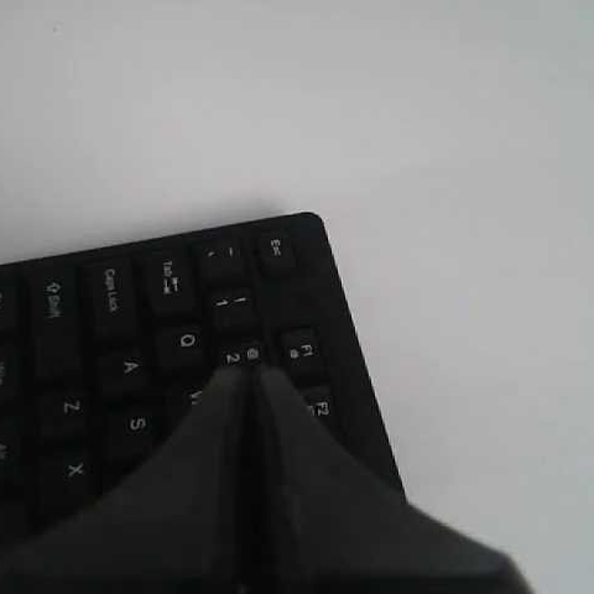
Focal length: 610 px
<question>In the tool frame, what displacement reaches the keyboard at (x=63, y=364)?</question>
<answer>left: 5.6cm, then down: 2.1cm, then forward: 7.0cm</answer>
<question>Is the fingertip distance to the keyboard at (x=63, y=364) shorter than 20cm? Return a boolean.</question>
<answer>true</answer>
